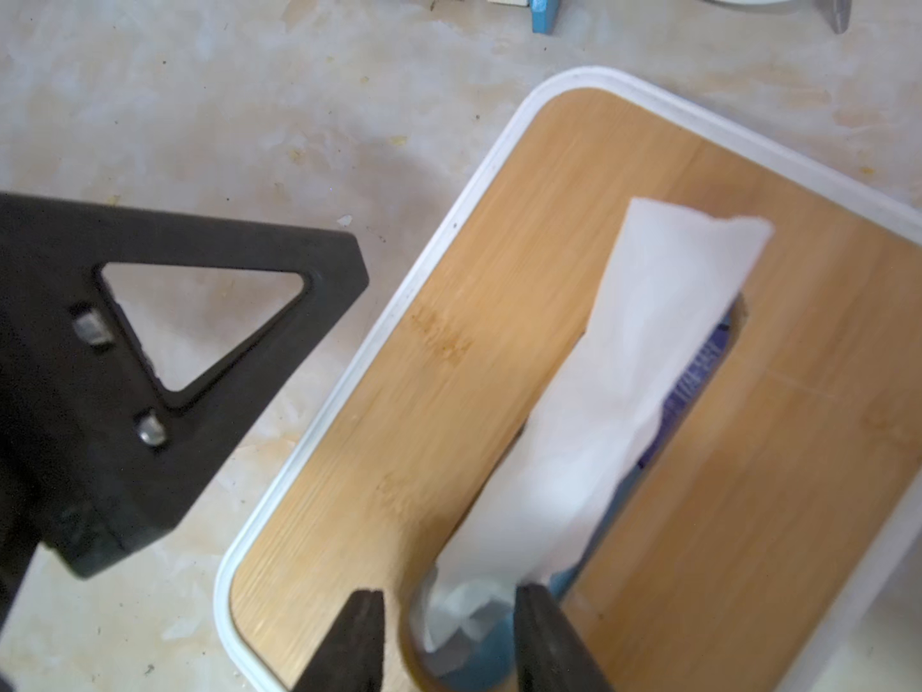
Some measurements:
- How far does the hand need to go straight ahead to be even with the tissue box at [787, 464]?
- Around 0.016 meters to go.
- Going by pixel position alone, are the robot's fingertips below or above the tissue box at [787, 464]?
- In the picture, the robot's fingertips are below the tissue box at [787, 464].
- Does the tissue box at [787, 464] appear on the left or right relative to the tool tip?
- Right, judging by the image.
